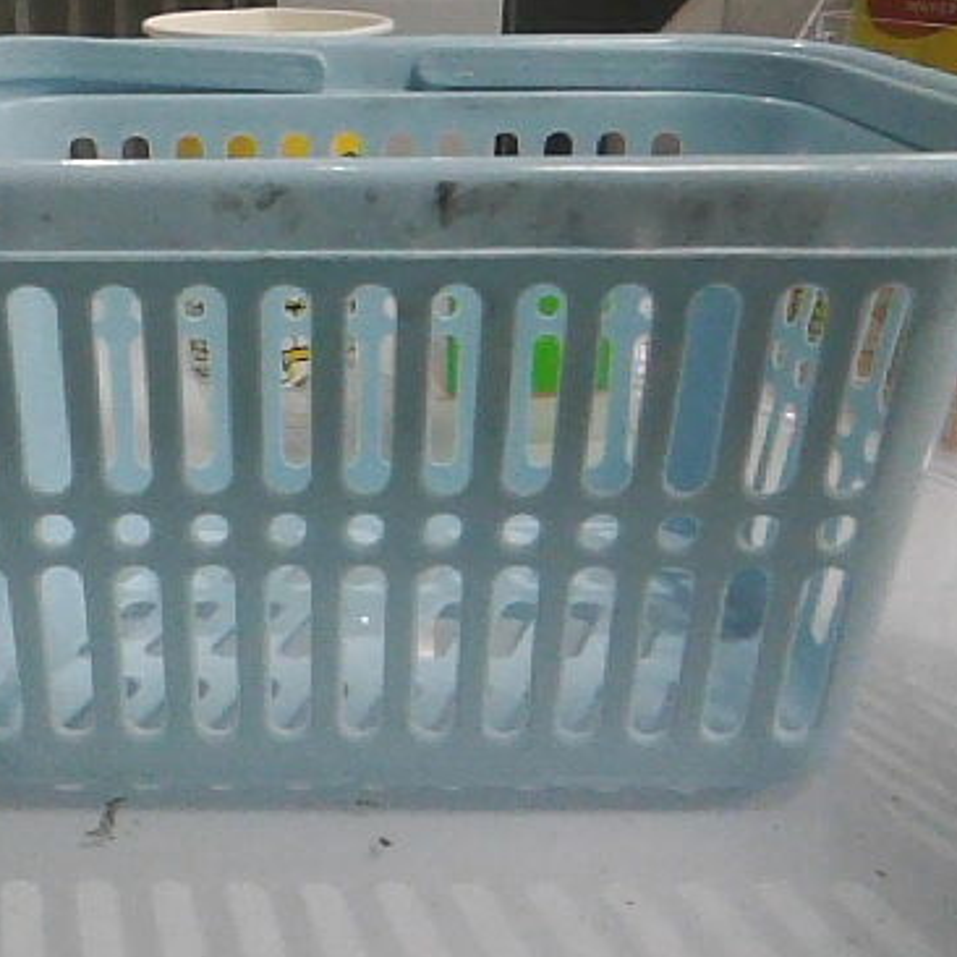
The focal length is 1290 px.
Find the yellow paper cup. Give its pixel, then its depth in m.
(247, 24), 0.681 m
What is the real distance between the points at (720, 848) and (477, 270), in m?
0.17
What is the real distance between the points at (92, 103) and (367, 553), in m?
0.23
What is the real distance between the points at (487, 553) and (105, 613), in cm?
9.7
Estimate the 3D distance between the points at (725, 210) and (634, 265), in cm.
2.8
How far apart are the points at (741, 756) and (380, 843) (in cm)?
10.0
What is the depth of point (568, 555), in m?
0.32
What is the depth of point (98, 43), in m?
0.46
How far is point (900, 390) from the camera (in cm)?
30.0
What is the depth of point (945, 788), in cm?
36.4
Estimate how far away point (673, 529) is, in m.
0.31
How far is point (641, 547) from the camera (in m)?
0.32
